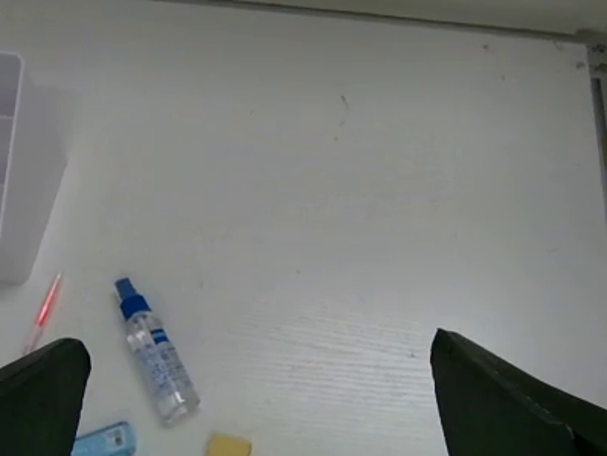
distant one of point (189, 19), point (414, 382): Point (189, 19).
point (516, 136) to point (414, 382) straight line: 28.6cm.
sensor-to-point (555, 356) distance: 51.6cm.
